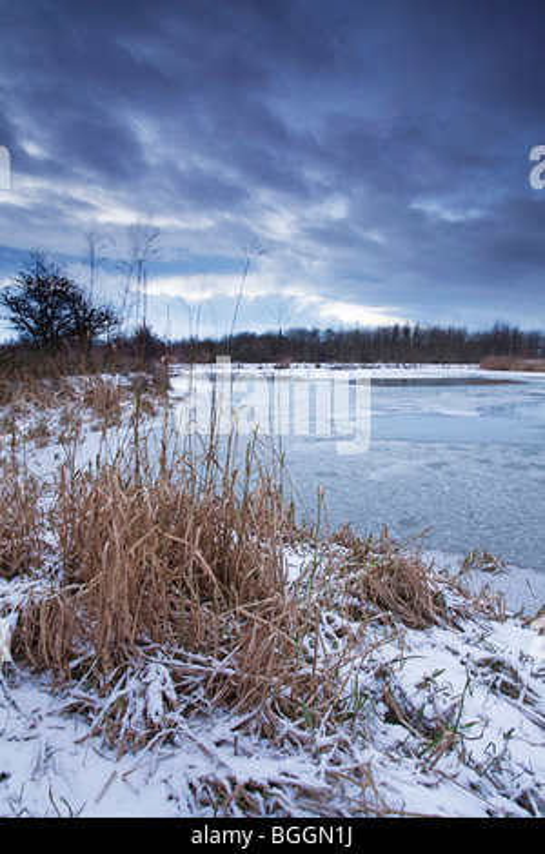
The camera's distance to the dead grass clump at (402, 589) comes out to 2.49 m.
